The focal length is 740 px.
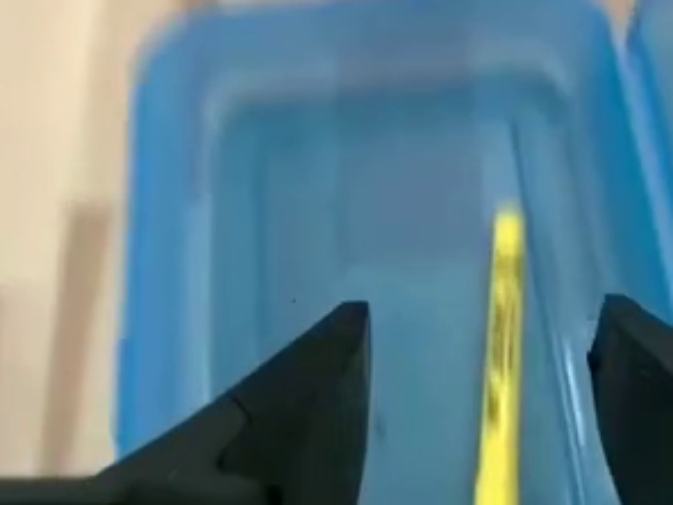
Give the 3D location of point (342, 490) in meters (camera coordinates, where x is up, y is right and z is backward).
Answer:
(-0.027, 0.001, -0.088)

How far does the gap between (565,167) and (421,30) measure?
0.207 feet

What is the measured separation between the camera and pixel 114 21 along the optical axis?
0.890 ft

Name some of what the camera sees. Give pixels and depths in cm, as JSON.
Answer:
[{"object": "yellow marker", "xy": [499, 390], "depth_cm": 20.3}]

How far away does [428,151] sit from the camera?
0.772 feet

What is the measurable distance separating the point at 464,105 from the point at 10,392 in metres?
0.17

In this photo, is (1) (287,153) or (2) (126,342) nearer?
(2) (126,342)

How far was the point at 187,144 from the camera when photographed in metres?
0.24

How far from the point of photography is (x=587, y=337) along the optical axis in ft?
0.69

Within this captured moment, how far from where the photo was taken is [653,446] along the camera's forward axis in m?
0.08

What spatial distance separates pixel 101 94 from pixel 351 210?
0.329 ft

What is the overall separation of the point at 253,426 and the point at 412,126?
18.3 centimetres

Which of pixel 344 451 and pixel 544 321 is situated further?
pixel 544 321

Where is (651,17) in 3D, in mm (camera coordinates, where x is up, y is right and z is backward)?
(70, 94, -207)

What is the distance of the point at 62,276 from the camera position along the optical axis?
243 millimetres

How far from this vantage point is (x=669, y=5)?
209 mm

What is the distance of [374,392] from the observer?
0.706 feet

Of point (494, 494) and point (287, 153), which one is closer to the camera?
point (494, 494)
